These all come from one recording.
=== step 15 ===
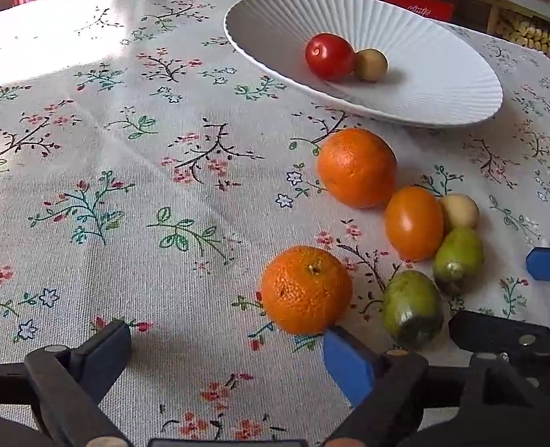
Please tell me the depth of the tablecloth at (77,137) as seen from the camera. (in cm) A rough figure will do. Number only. 22
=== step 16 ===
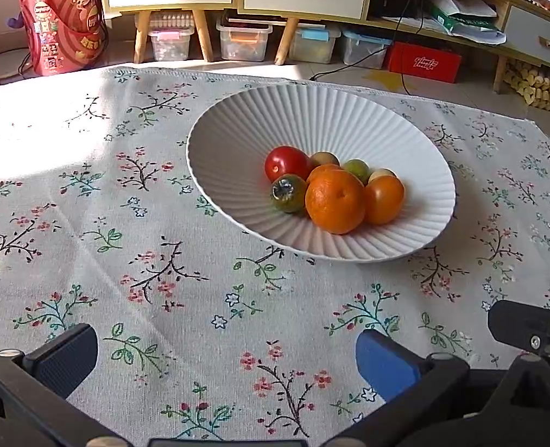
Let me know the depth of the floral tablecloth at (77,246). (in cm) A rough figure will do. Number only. 26
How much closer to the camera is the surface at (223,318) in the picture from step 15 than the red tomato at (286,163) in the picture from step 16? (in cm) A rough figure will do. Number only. 14
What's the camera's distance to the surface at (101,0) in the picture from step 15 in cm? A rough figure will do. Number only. 34
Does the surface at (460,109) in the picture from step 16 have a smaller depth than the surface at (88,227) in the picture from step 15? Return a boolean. False
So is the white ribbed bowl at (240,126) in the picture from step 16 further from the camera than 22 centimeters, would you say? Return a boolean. True
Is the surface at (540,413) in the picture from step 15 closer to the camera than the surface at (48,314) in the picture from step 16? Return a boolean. True
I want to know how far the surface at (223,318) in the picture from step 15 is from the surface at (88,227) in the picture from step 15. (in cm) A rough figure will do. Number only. 8
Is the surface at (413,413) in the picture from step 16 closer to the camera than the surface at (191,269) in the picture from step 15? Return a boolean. True
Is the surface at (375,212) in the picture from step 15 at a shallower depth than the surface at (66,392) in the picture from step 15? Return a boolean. False
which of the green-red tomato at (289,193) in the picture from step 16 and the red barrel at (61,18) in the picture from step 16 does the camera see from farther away red barrel
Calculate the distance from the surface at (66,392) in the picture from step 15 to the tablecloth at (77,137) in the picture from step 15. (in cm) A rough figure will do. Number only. 19
